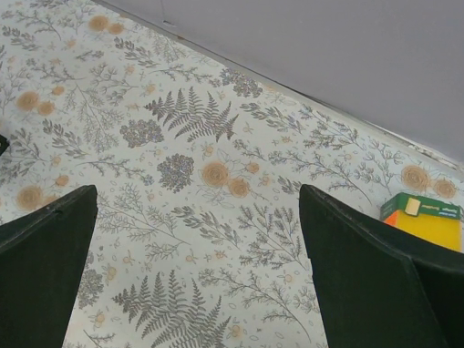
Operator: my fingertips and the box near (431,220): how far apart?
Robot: 39.5cm in a straight line.
